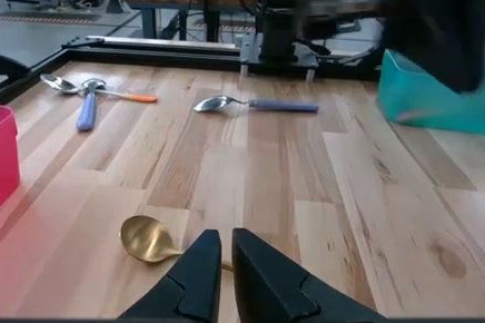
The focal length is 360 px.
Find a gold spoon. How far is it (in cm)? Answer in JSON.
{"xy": [147, 242], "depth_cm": 25.4}
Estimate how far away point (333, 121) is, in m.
0.445
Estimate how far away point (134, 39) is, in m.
0.693
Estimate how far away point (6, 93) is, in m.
0.469
